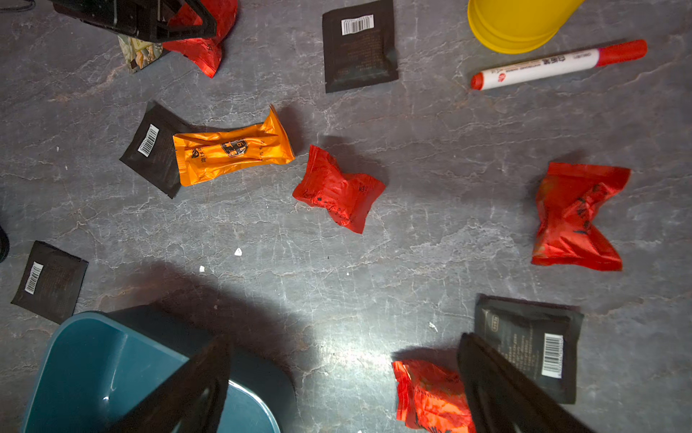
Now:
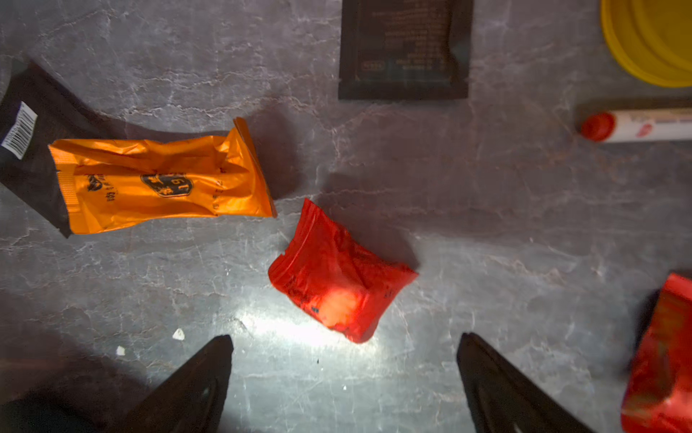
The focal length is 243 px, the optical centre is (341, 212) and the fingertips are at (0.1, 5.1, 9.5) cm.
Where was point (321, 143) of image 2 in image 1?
[318, 120]
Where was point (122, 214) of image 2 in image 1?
[210, 167]
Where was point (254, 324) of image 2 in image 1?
[285, 238]
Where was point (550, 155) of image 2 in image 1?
[456, 103]
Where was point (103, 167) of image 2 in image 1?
[199, 145]
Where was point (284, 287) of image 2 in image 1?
[302, 196]
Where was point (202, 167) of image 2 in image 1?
[252, 136]
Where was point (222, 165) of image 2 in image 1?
[262, 134]
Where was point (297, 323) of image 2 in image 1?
[312, 232]
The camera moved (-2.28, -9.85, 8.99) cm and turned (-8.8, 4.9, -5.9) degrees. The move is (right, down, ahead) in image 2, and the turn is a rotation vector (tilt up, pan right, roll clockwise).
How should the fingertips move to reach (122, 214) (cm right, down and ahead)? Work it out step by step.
Same point in image 1: (210, 167)
Lens distortion: small
With the camera's turn undone = (210, 167) rotated by (8.8, -4.9, 5.9) degrees = (183, 107)
Disparity in y = 107 - 214 = -107 px
Pixels from centre = 107 - 212 = -105 px
Depth = (focal length * move down - pixels from centre * move ahead) / disparity = (243 * (-9.85) - (-105) * 8.99) / (-107) = (-2393.55 - (-943.95)) / (-107) = -1449.6 / (-107) = 13.5 cm
Right of the camera = (x - centre x) * depth / focal length = (122 - 341) * 13.5 / 243 = -12.2 cm
Down from the camera = (y - centre y) * depth / focal length = (214 - 212) * 13.5 / 243 = 0.1 cm
Offset = (right, down, depth) - fingertips = (-12.2, 0.1, 13.5) - (0.1, 5.1, 9.5) = (-12.3, -5.0, 4.0) cm
If I closed now, would that point be between the fingertips? no
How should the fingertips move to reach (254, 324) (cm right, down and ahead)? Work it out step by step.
Same point in image 1: (285, 238)
Lens distortion: small
With the camera's turn undone = (285, 238) rotated by (8.8, -4.9, 5.9) degrees = (262, 194)
Disparity in y = 194 - 324 = -130 px
Pixels from centre = 194 - 212 = -18 px
Depth = (focal length * move down - pixels from centre * move ahead) / disparity = (243 * (-9.85) - (-18) * 8.99) / (-130) = (-2393.55 - (-161.82)) / (-130) = -2231.73 / (-130) = 17.2 cm
Right of the camera ≈ -6.2 cm
Down from the camera ≈ 7.3 cm
Offset = (right, down, depth) - fingertips = (-6.2, 7.3, 17.2) - (0.1, 5.1, 9.5) = (-6.3, 2.2, 7.7) cm
If I closed now, would that point be between the fingertips? no
